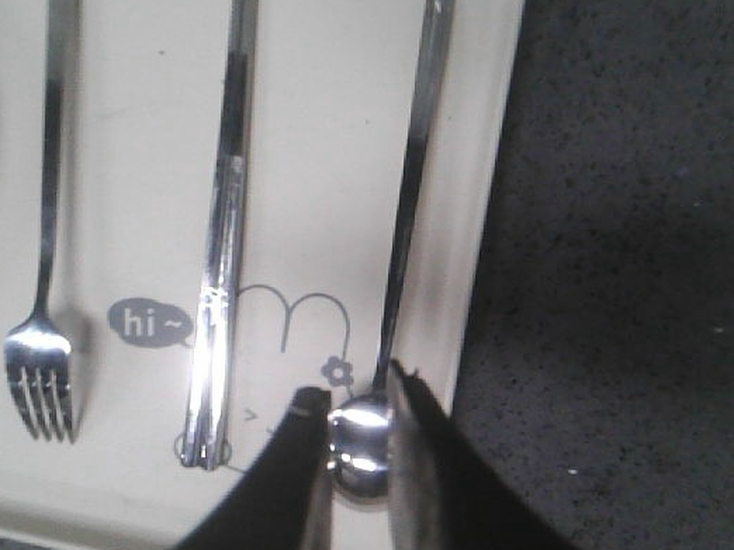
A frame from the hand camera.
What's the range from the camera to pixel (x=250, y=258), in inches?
It's 10in away.
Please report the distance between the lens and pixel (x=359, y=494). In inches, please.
I'd say 10in.
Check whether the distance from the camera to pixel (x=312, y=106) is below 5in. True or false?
False.
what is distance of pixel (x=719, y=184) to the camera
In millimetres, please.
The depth is 235mm.
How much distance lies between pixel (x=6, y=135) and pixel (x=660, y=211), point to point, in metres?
I'd say 0.23m.
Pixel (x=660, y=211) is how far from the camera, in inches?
It's about 9in away.
